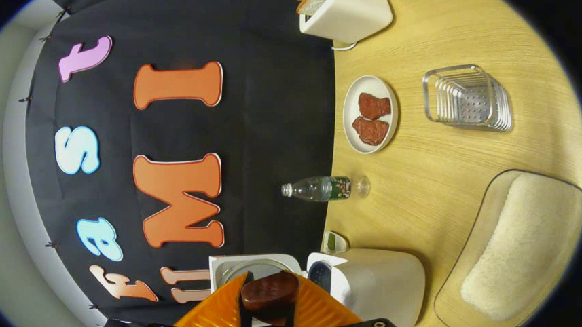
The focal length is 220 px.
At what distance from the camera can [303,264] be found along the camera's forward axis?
844 millimetres

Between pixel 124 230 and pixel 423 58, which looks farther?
pixel 124 230

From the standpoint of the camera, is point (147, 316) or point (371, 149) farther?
point (147, 316)

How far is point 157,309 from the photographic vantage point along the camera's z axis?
72.4cm

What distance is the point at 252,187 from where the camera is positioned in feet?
2.306

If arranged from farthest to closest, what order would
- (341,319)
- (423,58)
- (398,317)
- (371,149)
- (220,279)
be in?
(371,149) > (220,279) > (423,58) > (398,317) > (341,319)

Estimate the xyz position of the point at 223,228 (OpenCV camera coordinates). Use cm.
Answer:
(-23.3, 26.1, 70.3)

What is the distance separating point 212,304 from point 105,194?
0.767 m

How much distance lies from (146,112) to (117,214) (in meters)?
0.427

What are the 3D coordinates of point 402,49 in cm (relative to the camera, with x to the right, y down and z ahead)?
(24.7, -27.9, 36.0)

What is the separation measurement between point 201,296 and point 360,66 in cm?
117.7

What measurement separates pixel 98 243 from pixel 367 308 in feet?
3.164

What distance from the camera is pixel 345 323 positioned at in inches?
2.80

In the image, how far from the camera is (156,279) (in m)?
0.665

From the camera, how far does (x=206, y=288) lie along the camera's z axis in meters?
0.751

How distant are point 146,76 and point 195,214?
1.819 feet

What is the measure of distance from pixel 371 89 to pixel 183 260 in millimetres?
900

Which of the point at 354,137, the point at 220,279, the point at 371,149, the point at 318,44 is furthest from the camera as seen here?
the point at 318,44

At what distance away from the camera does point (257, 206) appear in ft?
2.368

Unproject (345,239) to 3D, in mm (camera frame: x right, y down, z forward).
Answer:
(187, 280, 668)

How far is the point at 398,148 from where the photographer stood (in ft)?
1.434

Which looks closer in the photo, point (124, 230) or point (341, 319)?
point (341, 319)

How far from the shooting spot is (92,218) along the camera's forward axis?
0.543m
